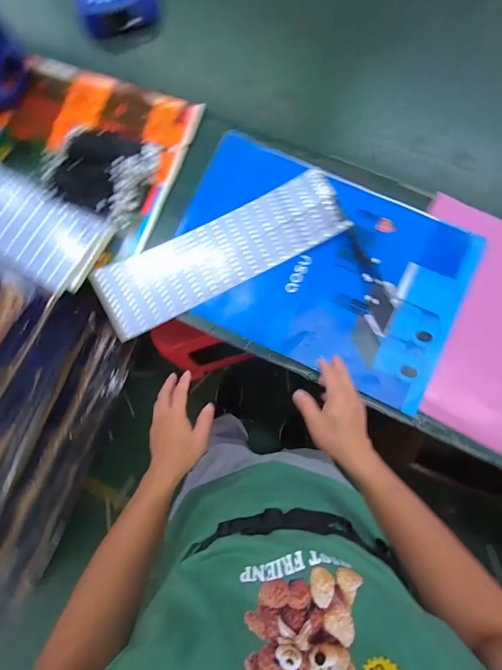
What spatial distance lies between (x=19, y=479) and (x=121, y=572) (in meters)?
0.571

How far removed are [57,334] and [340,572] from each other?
647 millimetres

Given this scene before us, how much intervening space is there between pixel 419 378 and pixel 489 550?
0.997 metres

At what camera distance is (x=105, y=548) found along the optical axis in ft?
1.196

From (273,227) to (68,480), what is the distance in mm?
975

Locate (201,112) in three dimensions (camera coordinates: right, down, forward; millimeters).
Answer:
(-92, -417, 616)

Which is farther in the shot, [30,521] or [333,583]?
[30,521]

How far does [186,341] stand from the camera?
2.888 ft

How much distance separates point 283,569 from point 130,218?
589 mm

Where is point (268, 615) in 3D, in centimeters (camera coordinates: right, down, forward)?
(1.3, 21.3, 24.9)

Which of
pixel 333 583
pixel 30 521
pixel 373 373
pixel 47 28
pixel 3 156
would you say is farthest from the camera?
pixel 47 28

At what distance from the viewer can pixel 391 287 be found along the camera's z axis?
57.1 centimetres

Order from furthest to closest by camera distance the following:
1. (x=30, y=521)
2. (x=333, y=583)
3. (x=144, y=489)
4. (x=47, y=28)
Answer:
(x=47, y=28)
(x=30, y=521)
(x=144, y=489)
(x=333, y=583)

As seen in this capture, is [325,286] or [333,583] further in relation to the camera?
[325,286]

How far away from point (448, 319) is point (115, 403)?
3.587 feet

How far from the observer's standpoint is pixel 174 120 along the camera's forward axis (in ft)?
2.046

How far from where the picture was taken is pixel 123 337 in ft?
1.877

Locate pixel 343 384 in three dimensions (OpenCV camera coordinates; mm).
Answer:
(122, 65, 432)

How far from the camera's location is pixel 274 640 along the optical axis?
0.755 ft

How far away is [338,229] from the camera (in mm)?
578

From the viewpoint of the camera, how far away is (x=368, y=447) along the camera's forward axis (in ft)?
1.296

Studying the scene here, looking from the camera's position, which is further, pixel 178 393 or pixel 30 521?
pixel 30 521

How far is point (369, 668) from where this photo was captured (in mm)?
201
